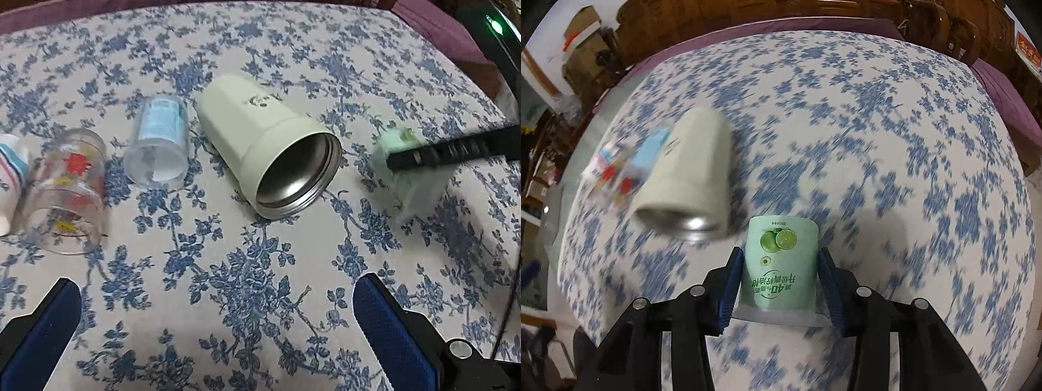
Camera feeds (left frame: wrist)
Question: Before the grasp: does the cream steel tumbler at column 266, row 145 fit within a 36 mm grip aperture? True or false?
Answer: false

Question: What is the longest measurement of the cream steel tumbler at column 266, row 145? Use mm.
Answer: 151

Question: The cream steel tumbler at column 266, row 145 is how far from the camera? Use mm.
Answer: 254

